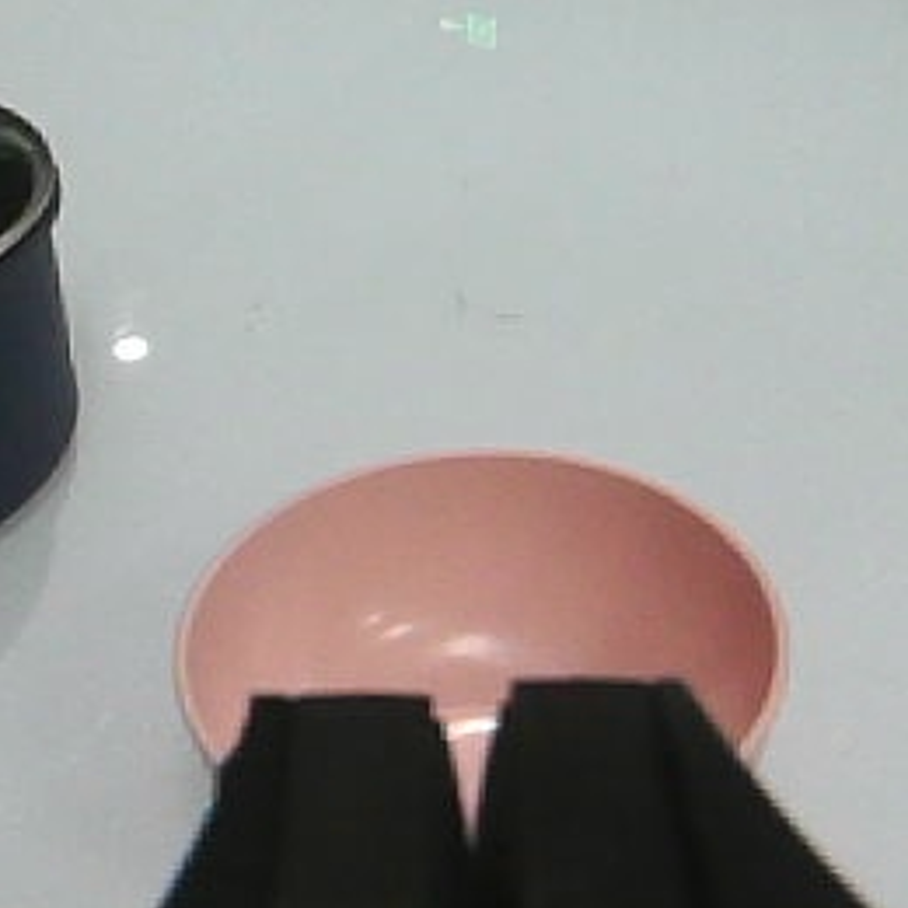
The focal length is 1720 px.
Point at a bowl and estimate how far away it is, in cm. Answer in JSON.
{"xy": [452, 577], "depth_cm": 43.9}
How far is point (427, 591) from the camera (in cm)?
43.7
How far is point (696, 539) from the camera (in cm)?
40.9
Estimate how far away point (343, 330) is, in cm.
60.4
